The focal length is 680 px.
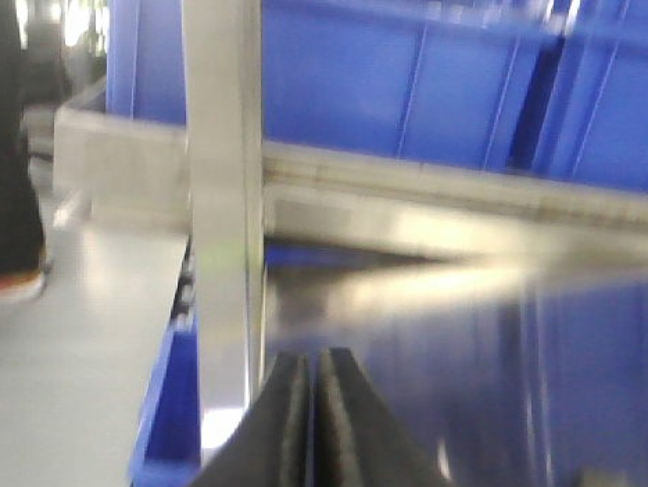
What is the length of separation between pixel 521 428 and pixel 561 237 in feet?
0.987

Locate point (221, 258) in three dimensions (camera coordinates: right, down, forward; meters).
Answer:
(-0.093, 0.014, 0.620)

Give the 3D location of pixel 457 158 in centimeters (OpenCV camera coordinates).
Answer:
(14.9, -9.5, 76.6)

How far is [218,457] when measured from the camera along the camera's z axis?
0.276 ft

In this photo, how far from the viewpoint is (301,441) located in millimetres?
92

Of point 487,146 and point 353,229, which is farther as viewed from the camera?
point 487,146

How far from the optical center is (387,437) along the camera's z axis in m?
0.088

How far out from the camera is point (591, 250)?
67.2 centimetres

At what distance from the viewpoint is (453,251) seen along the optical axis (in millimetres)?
657

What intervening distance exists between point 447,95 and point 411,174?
120 mm

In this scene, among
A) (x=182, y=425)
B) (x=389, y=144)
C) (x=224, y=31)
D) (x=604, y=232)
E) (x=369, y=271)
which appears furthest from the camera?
(x=182, y=425)

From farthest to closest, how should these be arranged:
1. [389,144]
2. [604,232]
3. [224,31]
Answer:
[389,144] → [604,232] → [224,31]

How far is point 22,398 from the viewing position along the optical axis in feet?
5.630

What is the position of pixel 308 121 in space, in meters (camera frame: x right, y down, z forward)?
(-0.016, -0.132, 0.734)

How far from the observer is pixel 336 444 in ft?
0.291

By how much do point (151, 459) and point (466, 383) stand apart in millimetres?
513

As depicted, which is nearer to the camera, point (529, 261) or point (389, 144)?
point (529, 261)

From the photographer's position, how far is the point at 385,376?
0.458 m

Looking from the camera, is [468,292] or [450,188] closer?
[468,292]

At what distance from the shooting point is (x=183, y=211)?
2.152 ft

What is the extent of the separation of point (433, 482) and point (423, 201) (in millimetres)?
604

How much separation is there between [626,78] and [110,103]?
533mm

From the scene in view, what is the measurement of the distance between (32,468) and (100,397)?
26.8 centimetres
